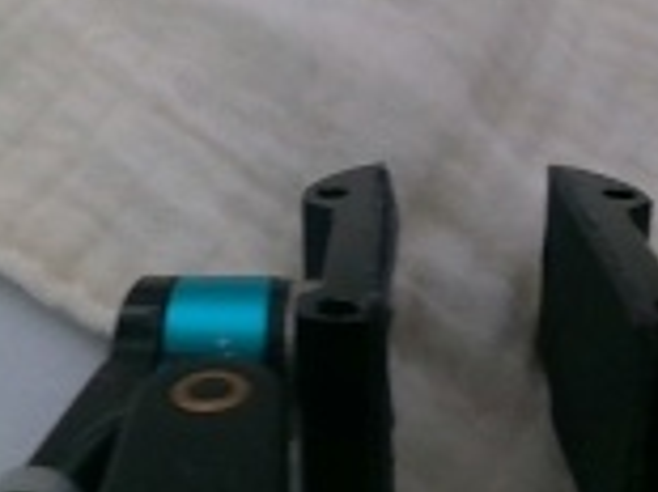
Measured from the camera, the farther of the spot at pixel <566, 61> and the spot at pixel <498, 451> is the spot at pixel <566, 61>.
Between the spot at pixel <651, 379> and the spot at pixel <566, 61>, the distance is 2.8 inches.
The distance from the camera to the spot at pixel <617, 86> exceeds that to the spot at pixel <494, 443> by 1.0 inches.
